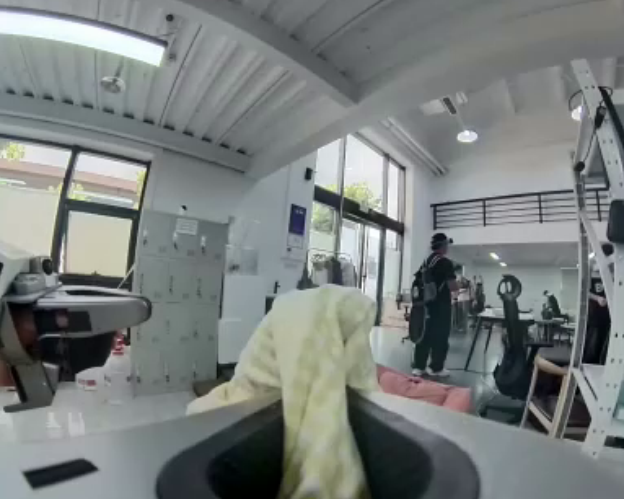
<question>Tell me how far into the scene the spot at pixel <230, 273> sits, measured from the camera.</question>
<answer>2.73 m.</answer>
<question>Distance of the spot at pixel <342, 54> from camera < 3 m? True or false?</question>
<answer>True.</answer>
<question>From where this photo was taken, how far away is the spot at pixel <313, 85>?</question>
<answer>1.65 m.</answer>
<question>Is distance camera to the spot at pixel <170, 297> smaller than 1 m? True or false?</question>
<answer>False.</answer>
